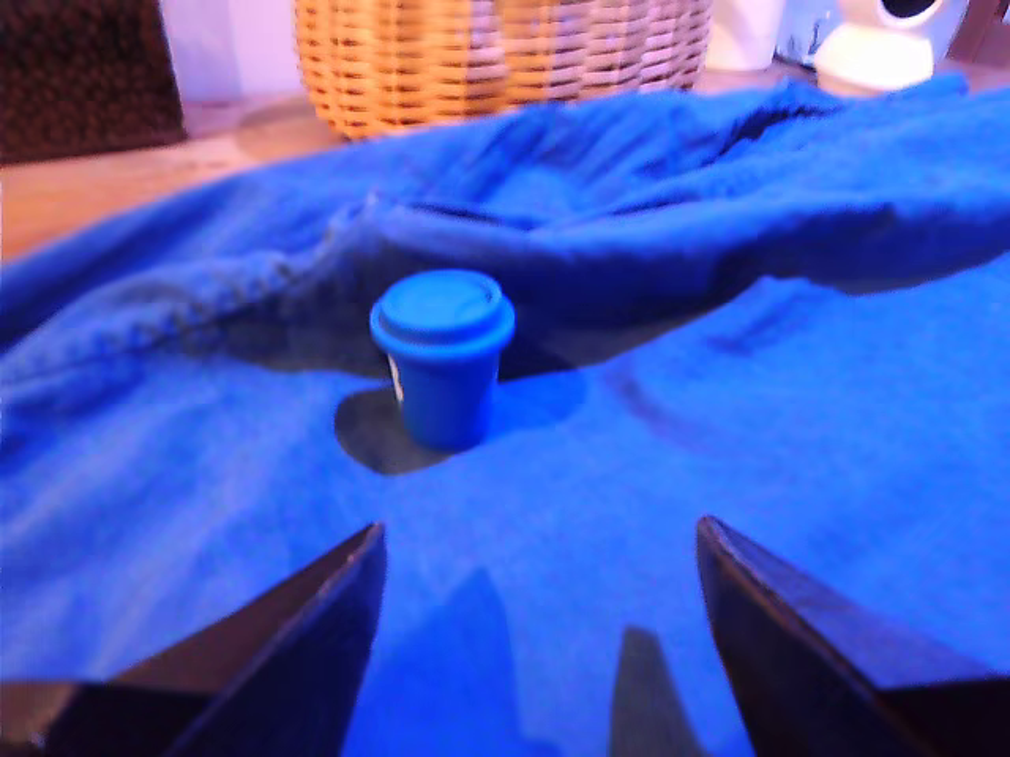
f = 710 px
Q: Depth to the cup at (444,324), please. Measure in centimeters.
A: 16.9 cm
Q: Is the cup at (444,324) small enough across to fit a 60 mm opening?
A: yes
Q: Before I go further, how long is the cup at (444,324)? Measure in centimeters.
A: 4.7 cm
